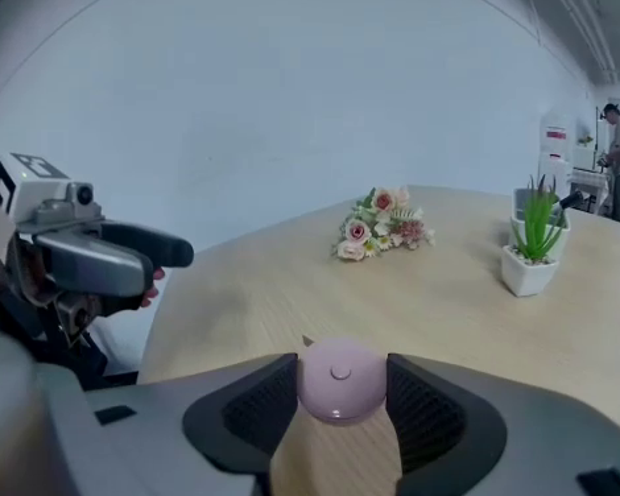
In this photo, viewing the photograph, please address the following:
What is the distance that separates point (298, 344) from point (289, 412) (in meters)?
0.106

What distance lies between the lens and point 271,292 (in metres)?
0.306

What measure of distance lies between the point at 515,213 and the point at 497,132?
4.667ft

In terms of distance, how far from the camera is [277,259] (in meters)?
0.415

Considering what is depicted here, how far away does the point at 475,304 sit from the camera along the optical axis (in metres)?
0.172

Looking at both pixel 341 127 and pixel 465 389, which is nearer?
pixel 465 389

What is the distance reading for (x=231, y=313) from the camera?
28.0 centimetres

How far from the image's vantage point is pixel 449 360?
0.428 feet

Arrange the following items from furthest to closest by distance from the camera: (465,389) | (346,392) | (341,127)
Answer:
1. (341,127)
2. (346,392)
3. (465,389)

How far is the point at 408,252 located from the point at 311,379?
27.7 centimetres

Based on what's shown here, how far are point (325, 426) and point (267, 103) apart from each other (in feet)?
3.140

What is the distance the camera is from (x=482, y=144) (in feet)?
3.042

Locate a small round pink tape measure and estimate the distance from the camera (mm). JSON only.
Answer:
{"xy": [343, 383], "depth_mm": 96}

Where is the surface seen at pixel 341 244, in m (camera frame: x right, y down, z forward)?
(0.050, -0.006, 0.322)

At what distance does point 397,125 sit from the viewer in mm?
825

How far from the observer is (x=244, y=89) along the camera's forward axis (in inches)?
26.96

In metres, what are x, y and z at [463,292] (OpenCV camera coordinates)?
(0.185, 0.053, 0.194)

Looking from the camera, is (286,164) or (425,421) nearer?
(425,421)
